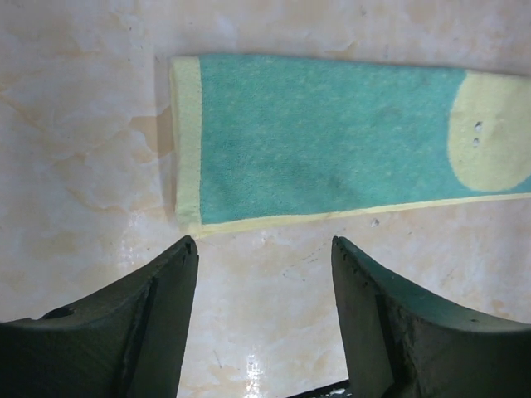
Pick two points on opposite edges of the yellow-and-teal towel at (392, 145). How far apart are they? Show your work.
Real span ≈ 12.5 cm
Edge pixels: (389, 66), (395, 210)
Span in the image = √((395 − 389)² + (210 − 66)²) = 144 px
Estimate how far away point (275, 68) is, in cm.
24.8
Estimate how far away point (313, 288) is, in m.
0.314
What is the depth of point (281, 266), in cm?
29.5
